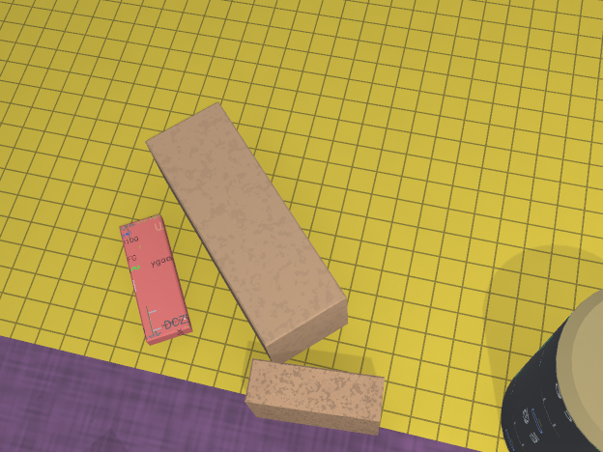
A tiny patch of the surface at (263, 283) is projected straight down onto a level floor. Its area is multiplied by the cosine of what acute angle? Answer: 0 degrees.
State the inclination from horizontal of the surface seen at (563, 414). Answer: 90 degrees.
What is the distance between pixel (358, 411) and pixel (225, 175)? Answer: 0.129 metres.
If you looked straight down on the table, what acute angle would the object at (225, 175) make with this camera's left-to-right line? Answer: 59 degrees.
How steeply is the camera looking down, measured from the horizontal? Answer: 68 degrees.
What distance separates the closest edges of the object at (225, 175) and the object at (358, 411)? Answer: 0.006 metres.
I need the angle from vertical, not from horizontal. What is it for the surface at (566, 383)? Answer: 45 degrees.
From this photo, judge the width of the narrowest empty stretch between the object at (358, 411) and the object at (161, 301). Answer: 0.044 metres.
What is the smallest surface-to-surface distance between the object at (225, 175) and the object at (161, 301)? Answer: 0.012 metres.
